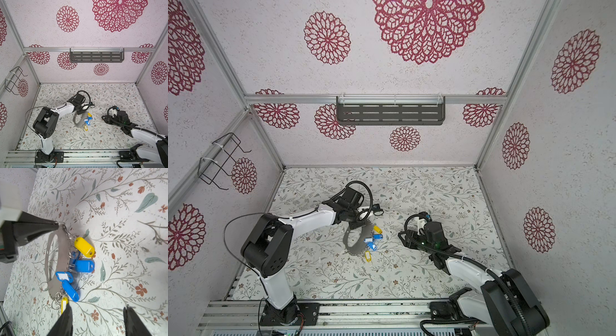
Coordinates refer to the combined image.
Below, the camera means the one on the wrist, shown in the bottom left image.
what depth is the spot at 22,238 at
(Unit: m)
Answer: I'd estimate 0.22 metres.
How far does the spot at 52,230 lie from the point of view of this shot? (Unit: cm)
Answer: Estimated at 24 centimetres.
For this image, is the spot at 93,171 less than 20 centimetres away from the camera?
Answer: No.
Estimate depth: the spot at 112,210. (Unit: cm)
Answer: Roughly 20 centimetres from the viewpoint.
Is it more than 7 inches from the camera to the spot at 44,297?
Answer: Yes.
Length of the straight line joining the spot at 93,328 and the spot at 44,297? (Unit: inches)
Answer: About 7 inches apart.
